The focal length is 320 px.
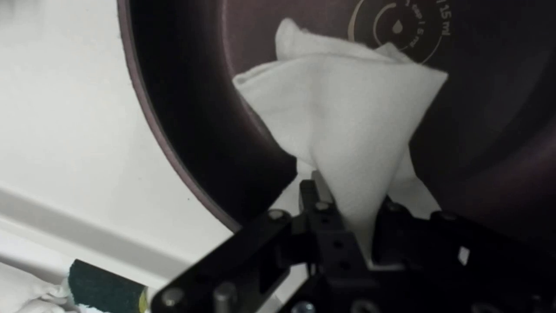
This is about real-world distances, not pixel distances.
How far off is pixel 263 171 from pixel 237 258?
0.13 metres

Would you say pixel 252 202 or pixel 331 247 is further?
pixel 252 202

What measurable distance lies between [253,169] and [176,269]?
0.369 ft

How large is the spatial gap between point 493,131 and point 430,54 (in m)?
0.07

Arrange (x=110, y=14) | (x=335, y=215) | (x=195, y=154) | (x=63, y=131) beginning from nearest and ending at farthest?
1. (x=335, y=215)
2. (x=195, y=154)
3. (x=110, y=14)
4. (x=63, y=131)

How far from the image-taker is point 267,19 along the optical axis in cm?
20.9

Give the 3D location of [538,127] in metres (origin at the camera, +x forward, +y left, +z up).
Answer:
(0.203, -0.166, 0.019)

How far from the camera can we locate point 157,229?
265mm

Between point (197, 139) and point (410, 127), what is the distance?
0.12 meters

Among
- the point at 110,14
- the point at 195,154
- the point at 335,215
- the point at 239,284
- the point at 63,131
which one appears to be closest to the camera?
the point at 239,284

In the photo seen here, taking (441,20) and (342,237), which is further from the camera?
(441,20)

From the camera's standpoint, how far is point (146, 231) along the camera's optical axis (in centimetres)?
26.7

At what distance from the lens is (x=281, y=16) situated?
208 millimetres

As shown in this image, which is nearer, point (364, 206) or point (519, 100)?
point (364, 206)

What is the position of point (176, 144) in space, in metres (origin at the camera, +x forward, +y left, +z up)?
(0.183, 0.059, 0.007)

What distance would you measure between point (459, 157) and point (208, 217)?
0.628 feet

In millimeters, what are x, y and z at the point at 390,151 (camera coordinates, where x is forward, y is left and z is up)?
(135, -47, 3)

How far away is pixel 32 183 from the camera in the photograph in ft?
0.87

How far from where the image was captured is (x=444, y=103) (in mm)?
214

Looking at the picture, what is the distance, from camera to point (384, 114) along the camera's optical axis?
0.13m

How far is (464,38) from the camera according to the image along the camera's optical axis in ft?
0.66

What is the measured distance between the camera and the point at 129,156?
0.25 meters

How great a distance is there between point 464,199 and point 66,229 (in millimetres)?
300
